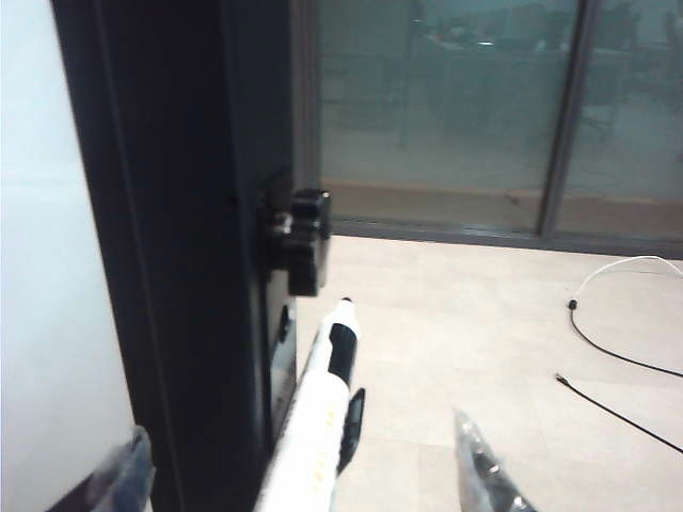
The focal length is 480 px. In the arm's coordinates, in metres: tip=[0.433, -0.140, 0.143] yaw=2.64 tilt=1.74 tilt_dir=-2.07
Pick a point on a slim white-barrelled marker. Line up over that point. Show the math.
Slim white-barrelled marker: at (320, 412)
Where the gripper would land: (301, 480)
Gap right in the picture ~ 0.001 m
Gap up in the picture ~ 0.020 m
Picture right, in the arm's axes = (cos(yaw), sin(yaw)) = (cos(2.64), sin(2.64)) = (-0.877, 0.481)
Picture up, in the arm's axes = (-sin(yaw), cos(yaw)) = (-0.481, -0.877)
Move = gap right * picture right + gap up * picture up = 0.001 * (-0.877, 0.481) + 0.020 * (-0.481, -0.877) = (-0.010, -0.017) m
New position = tip + move = (0.433, -0.140) + (-0.010, -0.017) = (0.423, -0.157) m
Distance to move = sqrt((-0.010)**2 + (-0.017)**2) = 0.01972 m
Lined up before the move (within 0.02 m)? 0.01972 < 0.02, so yes
